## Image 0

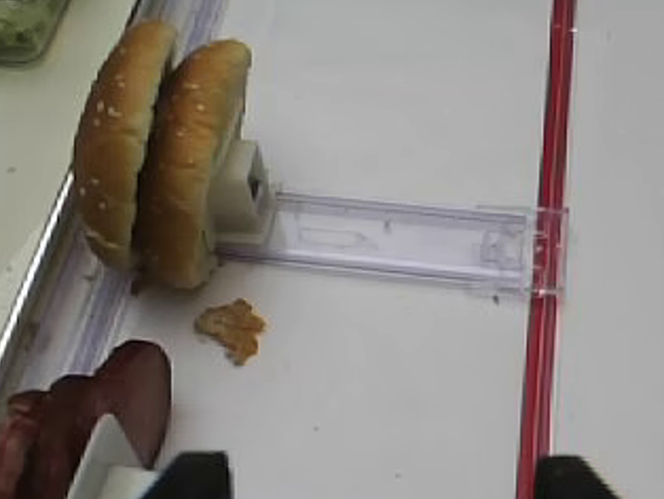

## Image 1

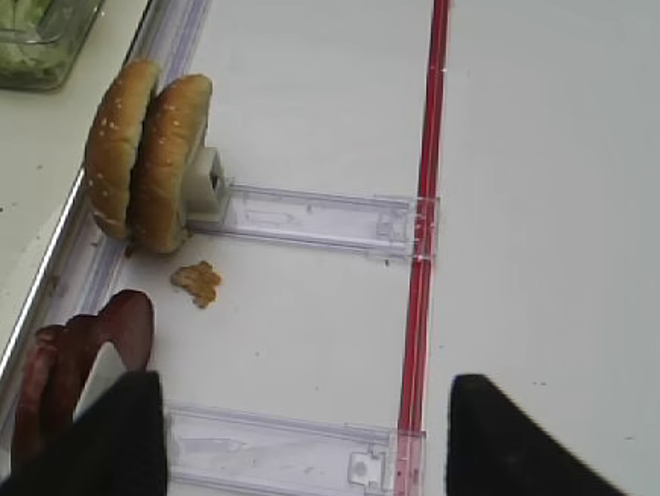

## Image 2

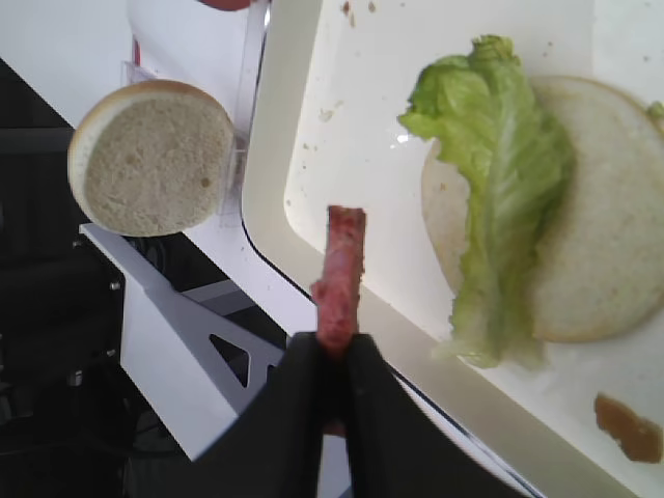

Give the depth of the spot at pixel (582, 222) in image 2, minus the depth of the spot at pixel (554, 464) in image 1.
77 mm
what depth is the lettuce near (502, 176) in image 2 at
~154 mm
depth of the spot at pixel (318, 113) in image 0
~444 mm
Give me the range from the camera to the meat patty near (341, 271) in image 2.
~118 mm
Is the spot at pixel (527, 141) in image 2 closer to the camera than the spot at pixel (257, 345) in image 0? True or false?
true
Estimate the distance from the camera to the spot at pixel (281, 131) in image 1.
~439 mm
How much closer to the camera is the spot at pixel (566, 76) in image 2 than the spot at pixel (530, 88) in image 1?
290 mm
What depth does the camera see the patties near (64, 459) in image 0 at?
~302 mm
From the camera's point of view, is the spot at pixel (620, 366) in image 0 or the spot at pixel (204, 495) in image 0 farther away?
the spot at pixel (620, 366) in image 0
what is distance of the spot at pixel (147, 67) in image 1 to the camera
~336 mm
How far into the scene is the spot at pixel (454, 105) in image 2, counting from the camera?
~168 mm
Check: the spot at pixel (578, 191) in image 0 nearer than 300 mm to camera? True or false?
false
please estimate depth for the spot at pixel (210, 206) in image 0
~365 mm
